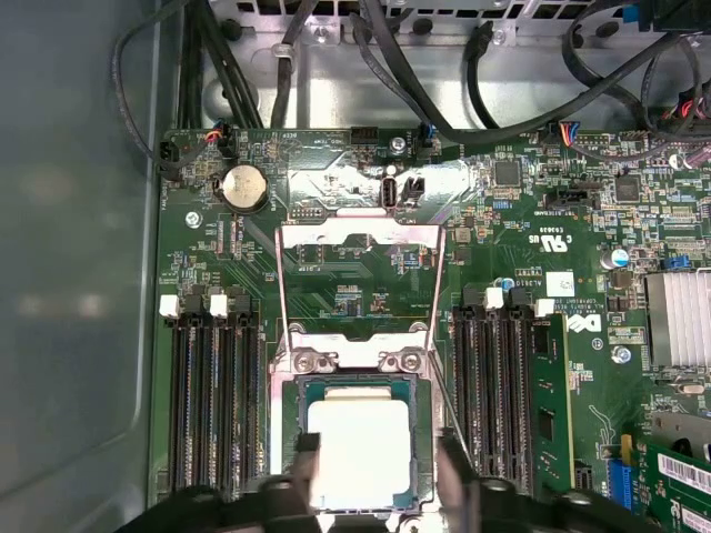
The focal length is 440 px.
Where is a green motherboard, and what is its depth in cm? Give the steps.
Location: (474, 255)
Endpoints: (157, 315), (651, 333)
Apparent span = √((651 - 157)² + (333 - 315)²) = 494 px
True span ≈ 21.9 cm
Distance from the camera = focal length × true span / apparent span = 440 × 21.9 / 494 = 19.5 cm
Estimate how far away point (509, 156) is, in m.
0.210
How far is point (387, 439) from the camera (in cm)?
18.5
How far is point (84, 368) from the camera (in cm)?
14.8
